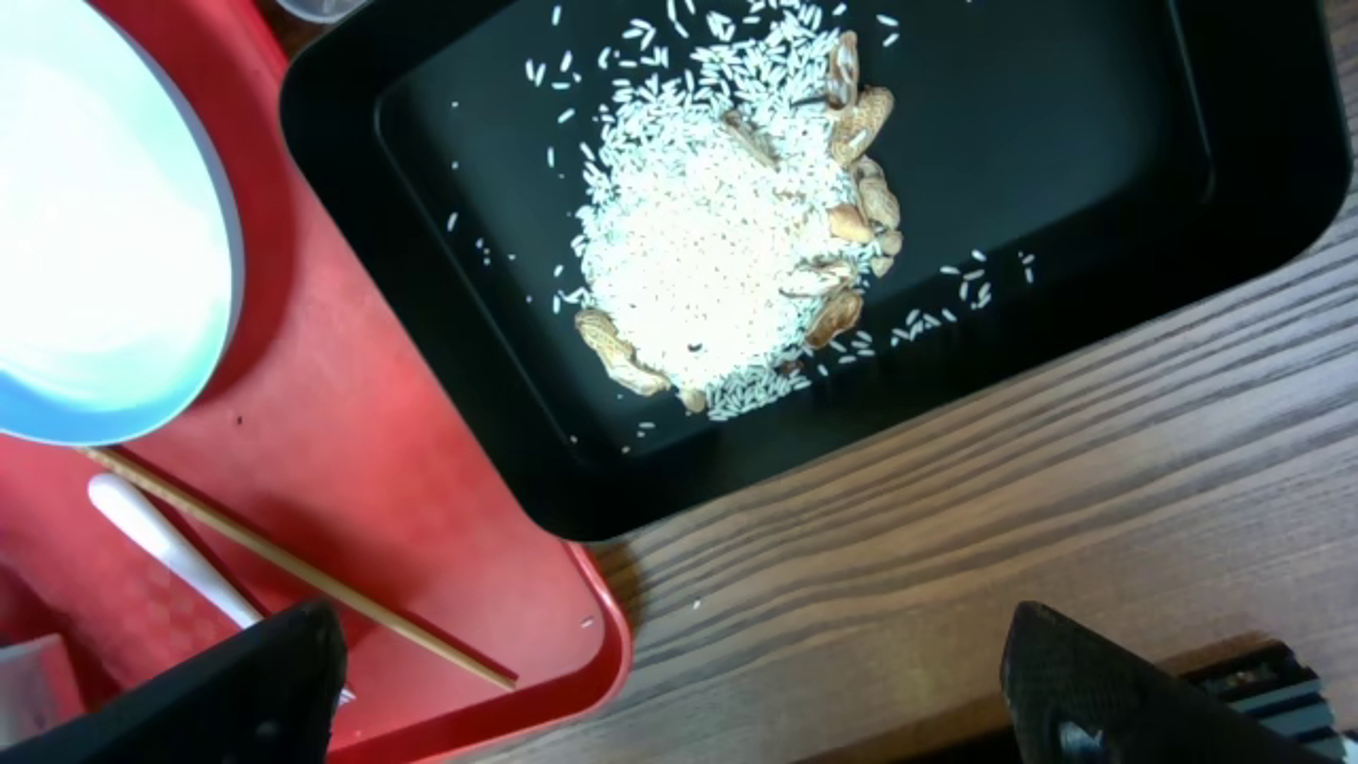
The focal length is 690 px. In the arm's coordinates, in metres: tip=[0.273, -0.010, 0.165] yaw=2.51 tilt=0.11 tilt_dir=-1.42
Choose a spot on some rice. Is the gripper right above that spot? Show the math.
Rice: at (711, 255)
Spot straight below the gripper: (711, 319)
Error right in the image: about -0.001 m
Error up in the image: about 0.023 m
Image right, in the arm's axes = (cos(yaw), sin(yaw)) = (cos(2.51), sin(2.51)) = (-0.807, 0.590)
Image up, in the arm's axes = (-sin(yaw), cos(yaw)) = (-0.590, -0.807)
Move = error right * image right + error up * image up = -0.001 * (-0.807, 0.590) + 0.023 * (-0.590, -0.807) = (-0.013, -0.019) m
Goal = tip + move = (0.273, -0.010) + (-0.013, -0.019) = (0.260, -0.029) m
Length of the move = sqrt((-0.013)^2 + (-0.019)^2) = 0.023 m
Lined up (within 0.02 m)? 0.023 >= 0.02, so no
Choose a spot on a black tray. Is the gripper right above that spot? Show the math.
Black tray: at (1189, 194)
Spot straight below the gripper: (711, 319)
Error right in the image: about 0.155 m
Error up in the image: about 0.047 m
Image right, in the arm's axes = (cos(yaw), sin(yaw)) = (cos(2.51), sin(2.51)) = (-0.807, 0.590)
Image up, in the arm's axes = (-sin(yaw), cos(yaw)) = (-0.590, -0.807)
Move = error right * image right + error up * image up = 0.155 * (-0.807, 0.590) + 0.047 * (-0.590, -0.807) = (-0.153, 0.054) m
Goal = tip + move = (0.273, -0.010) + (-0.153, 0.054) = (0.120, 0.044) m
Length of the move = sqrt((-0.153)^2 + 0.054^2) = 0.162 m
Lined up (within 0.02 m)? 0.162 >= 0.02, so no
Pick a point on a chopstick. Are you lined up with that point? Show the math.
Chopstick: at (300, 574)
Spot straight below the gripper: (711, 319)
Error right in the image: about -0.188 m
Error up in the image: about -0.130 m
Image right, in the arm's axes = (cos(yaw), sin(yaw)) = (cos(2.51), sin(2.51)) = (-0.807, 0.590)
Image up, in the arm's axes = (-sin(yaw), cos(yaw)) = (-0.590, -0.807)
Move = error right * image right + error up * image up = -0.188 * (-0.807, 0.590) + (-0.130) * (-0.590, -0.807) = (0.228, -0.006) m
Goal = tip + move = (0.273, -0.010) + (0.228, -0.006) = (0.501, -0.016) m
Length of the move = sqrt(0.228^2 + (-0.006)^2) = 0.228 m
Lined up (within 0.02 m)? 0.228 >= 0.02, so no
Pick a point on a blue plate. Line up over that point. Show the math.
Blue plate: at (85, 236)
Spot straight below the gripper: (711, 319)
Error right in the image: about -0.245 m
Error up in the image: about 0.025 m
Image right, in the arm's axes = (cos(yaw), sin(yaw)) = (cos(2.51), sin(2.51)) = (-0.807, 0.590)
Image up, in the arm's axes = (-sin(yaw), cos(yaw)) = (-0.590, -0.807)
Move = error right * image right + error up * image up = -0.245 * (-0.807, 0.590) + 0.025 * (-0.590, -0.807) = (0.183, -0.165) m
Goal = tip + move = (0.273, -0.010) + (0.183, -0.165) = (0.456, -0.175) m
Length of the move = sqrt(0.183^2 + (-0.165)^2) = 0.246 m
Lined up before moving (within 0.02 m)? 0.246 >= 0.02, so no
